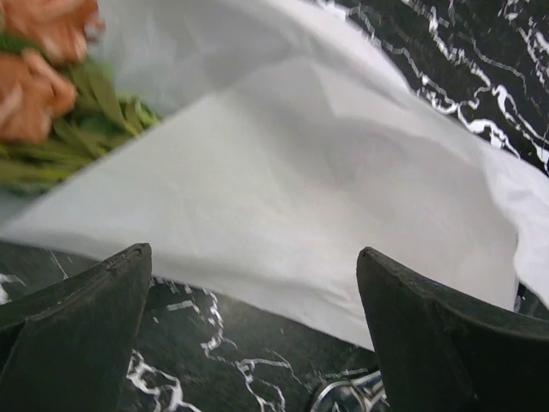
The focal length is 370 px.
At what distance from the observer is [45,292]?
0.092m

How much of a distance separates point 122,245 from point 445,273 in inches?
10.05

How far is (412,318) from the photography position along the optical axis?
0.324 ft

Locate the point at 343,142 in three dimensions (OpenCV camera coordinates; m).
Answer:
(0.056, -0.051, 0.307)

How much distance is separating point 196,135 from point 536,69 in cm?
37.5

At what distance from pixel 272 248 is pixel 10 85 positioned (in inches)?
5.96

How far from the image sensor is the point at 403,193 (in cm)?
31.7

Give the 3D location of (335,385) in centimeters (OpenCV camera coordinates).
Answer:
(4.8, 14.0, 28.8)

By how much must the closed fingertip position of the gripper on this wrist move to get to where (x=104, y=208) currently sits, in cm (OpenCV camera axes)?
(-7.3, -1.8, 2.5)

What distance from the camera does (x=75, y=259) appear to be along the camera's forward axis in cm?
23.5

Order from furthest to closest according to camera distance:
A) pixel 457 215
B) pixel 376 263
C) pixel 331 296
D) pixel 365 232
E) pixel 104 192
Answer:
pixel 457 215, pixel 365 232, pixel 331 296, pixel 104 192, pixel 376 263

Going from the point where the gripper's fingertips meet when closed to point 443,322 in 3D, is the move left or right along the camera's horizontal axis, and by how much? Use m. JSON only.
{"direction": "right", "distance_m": 0.046}

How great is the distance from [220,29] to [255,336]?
9.05 inches

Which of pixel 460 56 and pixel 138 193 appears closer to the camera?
pixel 138 193

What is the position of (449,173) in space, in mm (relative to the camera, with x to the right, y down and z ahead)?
(149, -27, 320)

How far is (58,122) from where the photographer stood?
0.606 ft

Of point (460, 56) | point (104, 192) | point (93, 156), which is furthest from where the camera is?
point (460, 56)

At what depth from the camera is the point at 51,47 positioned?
0.173m

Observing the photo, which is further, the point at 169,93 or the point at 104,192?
the point at 169,93

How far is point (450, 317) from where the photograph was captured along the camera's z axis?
0.081 meters

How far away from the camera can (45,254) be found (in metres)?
0.230

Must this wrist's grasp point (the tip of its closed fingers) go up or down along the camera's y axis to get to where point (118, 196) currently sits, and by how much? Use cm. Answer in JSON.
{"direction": "up", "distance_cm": 2.4}

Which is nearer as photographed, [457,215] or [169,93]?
[169,93]

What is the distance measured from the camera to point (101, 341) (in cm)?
10.1

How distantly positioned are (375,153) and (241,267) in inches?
6.63

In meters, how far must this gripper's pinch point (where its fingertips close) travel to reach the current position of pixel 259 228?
0.070

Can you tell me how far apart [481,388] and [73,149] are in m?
0.200
